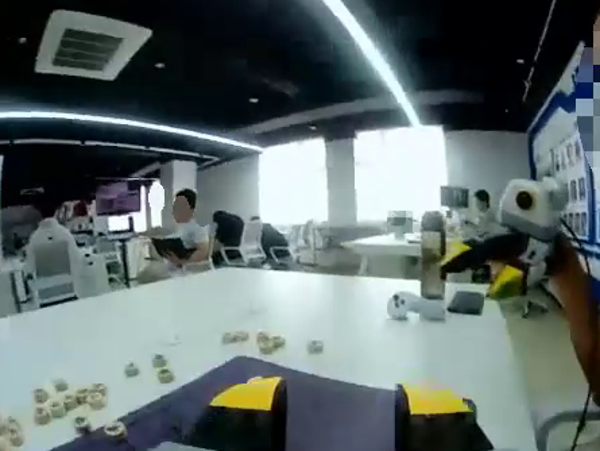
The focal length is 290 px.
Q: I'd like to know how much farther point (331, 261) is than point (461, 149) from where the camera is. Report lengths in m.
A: Looks like 0.95 m.
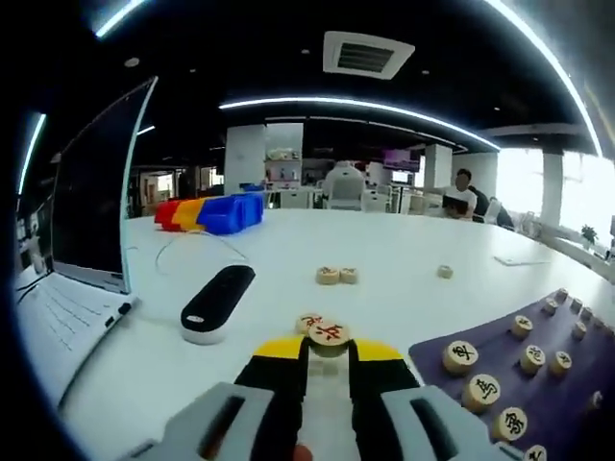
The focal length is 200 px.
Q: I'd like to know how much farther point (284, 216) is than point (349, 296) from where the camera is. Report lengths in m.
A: Looks like 0.45 m.
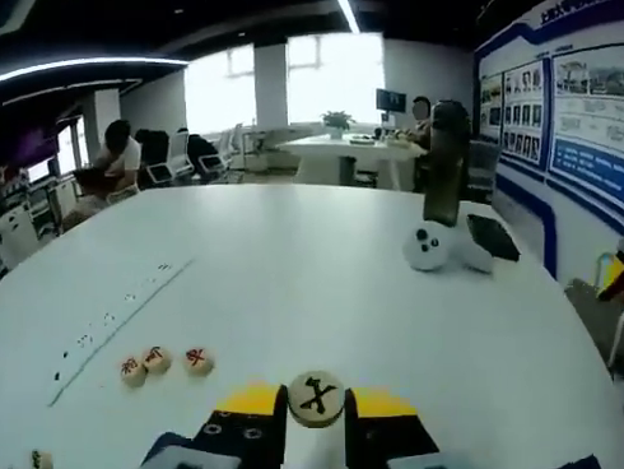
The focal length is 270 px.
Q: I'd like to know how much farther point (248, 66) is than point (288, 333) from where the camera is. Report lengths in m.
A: Looks like 3.88 m.
